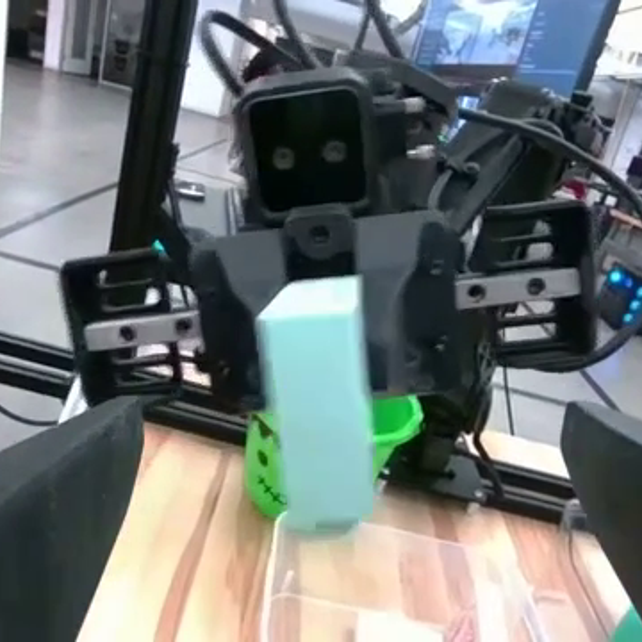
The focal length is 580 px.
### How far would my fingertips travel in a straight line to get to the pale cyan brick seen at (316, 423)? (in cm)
1.6 cm.

